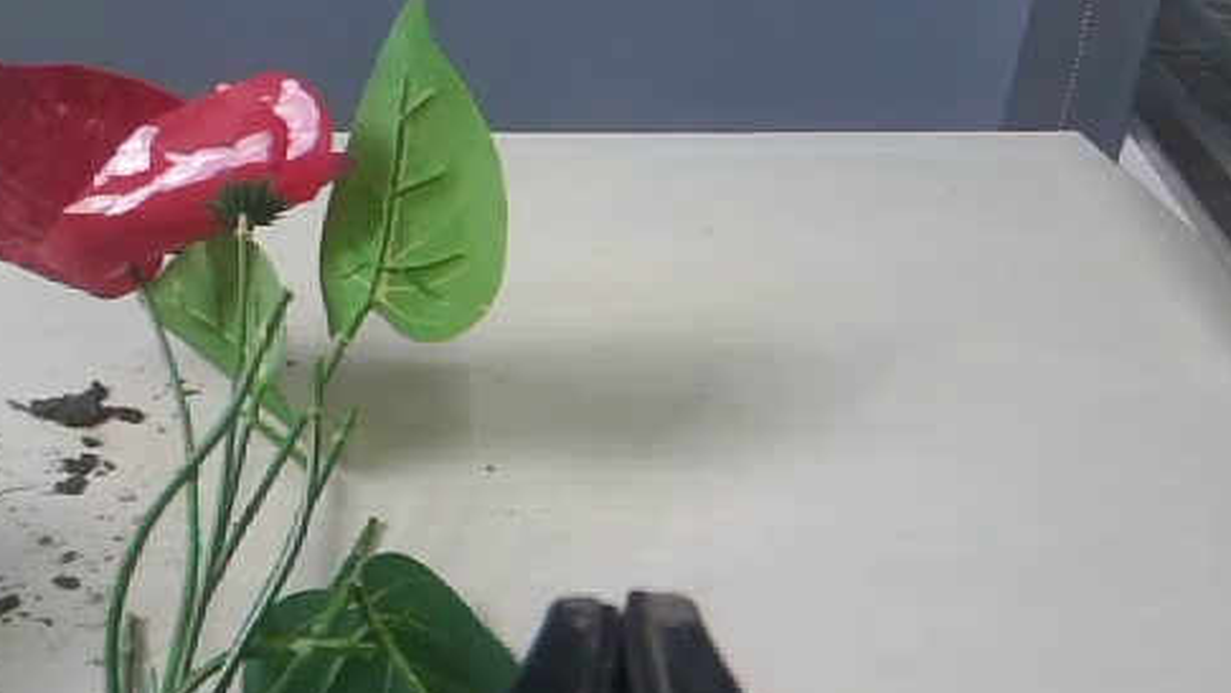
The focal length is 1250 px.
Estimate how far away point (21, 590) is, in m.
0.378
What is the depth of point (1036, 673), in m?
0.370
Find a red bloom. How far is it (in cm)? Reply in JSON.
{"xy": [87, 173], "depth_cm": 42.5}
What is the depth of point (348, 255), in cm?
40.5
